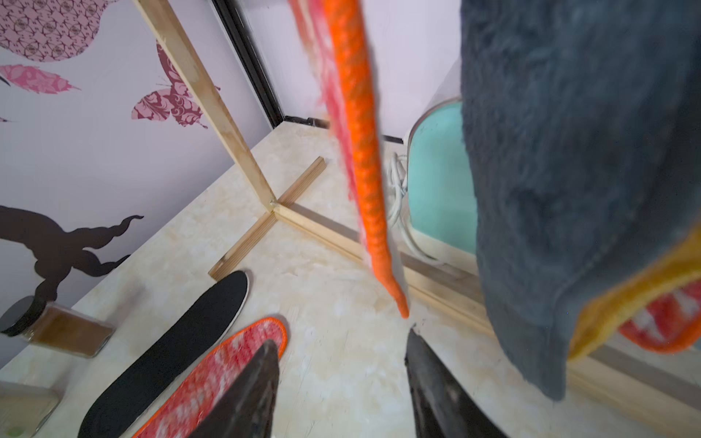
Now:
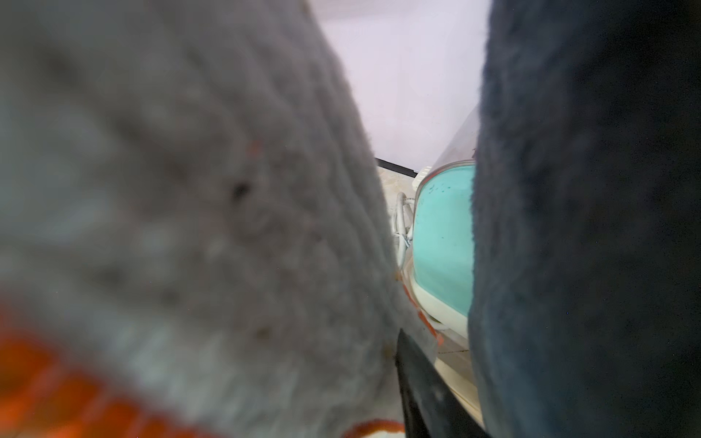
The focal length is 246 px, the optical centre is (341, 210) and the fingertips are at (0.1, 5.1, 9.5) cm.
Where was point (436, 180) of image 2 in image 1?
[425, 122]
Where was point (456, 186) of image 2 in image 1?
[443, 123]
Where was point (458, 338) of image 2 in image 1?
[452, 271]
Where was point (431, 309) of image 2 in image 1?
[425, 247]
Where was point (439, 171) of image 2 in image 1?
[427, 114]
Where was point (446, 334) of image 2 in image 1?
[442, 269]
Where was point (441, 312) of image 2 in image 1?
[435, 248]
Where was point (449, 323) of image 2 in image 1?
[445, 258]
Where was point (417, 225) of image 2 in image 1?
[411, 171]
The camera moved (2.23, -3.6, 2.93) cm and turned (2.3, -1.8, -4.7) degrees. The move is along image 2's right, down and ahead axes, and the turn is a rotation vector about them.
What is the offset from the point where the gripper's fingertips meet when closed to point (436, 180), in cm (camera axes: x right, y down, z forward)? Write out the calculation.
Same point in image 1: (425, 122)
Lens distortion: small, but non-square pixels can throw off triangulation
Depth ≈ 18.5 cm
Right of the camera ≈ 7.1 cm
Down from the camera ≈ -2.1 cm
From the fingertips = (right, down, depth) - fingertips = (7.1, -2.1, 18.5) - (0.1, 5.1, 9.5) = (7.0, -7.2, 9.0) cm
Between the fingers? no
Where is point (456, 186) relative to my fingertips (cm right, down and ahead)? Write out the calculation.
Same point in image 1: (443, 123)
Lens distortion: small, but non-square pixels can throw off triangulation
Depth ≈ 17.1 cm
Right of the camera = (x - centre x) * depth / focal length = (456 - 341) * 17.1 / 246 = 8.0 cm
Down from the camera = (y - centre y) * depth / focal length = (186 - 210) * 17.1 / 246 = -1.7 cm
From the fingertips = (right, down, depth) - fingertips = (8.0, -1.7, 17.1) - (0.1, 5.1, 9.5) = (7.9, -6.8, 7.6) cm
Between the fingers? no
